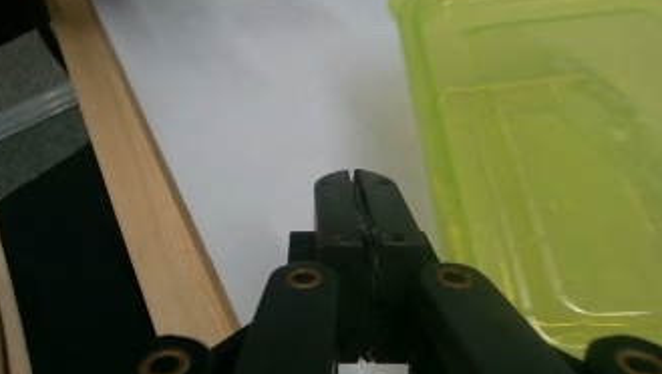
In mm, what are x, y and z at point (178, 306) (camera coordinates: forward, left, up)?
(173, 61, -48)

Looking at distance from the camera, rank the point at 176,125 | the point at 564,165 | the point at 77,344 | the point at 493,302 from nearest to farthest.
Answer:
the point at 493,302 → the point at 564,165 → the point at 176,125 → the point at 77,344

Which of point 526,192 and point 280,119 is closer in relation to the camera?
point 526,192

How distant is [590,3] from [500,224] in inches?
5.28

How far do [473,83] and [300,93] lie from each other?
8.1 cm

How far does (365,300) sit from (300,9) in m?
0.203

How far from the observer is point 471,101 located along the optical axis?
19.9 centimetres

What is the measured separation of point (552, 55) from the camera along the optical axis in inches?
8.17

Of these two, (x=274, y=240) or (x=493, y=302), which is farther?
(x=274, y=240)

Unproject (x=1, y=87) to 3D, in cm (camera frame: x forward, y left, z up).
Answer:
(110.2, 86.6, 26.2)

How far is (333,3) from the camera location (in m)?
0.243

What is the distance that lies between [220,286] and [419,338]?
0.113 m

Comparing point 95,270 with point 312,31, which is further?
point 95,270

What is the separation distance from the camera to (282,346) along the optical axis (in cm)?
5.7

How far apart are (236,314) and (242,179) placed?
0.058 metres

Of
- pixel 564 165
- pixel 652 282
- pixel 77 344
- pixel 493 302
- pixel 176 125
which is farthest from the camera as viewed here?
pixel 77 344

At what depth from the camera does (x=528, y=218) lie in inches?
6.69

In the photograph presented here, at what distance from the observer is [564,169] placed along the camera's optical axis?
178 millimetres

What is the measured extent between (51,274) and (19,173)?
0.898 metres

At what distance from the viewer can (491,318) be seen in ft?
0.203

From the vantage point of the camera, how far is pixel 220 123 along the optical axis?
0.675 ft

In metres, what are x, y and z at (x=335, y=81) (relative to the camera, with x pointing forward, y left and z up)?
(0.213, -0.002, 0.052)

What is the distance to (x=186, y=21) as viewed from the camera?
0.244m
